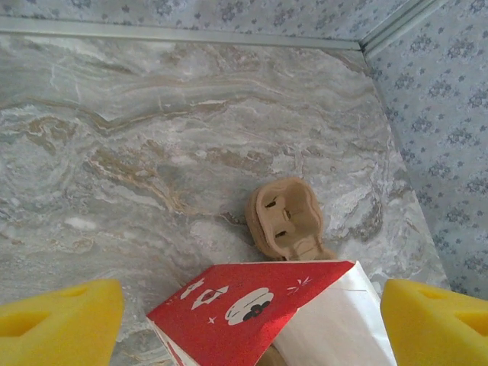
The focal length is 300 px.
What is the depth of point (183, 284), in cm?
39.5
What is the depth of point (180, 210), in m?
0.419
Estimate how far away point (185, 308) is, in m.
0.292
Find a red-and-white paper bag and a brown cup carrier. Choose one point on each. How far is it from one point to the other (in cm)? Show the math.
Red-and-white paper bag: pixel (238, 309), depth ≈ 21.8 cm
Brown cup carrier: pixel (284, 213), depth ≈ 46.1 cm
Gap in the image plane ≈ 7.7 cm
Depth gap = 46.1 - 21.8 = 24.3 cm
Total distance = √(gap in the image plane² + depth gap²) = √(7.7² + 24.3²) = 25.5 cm
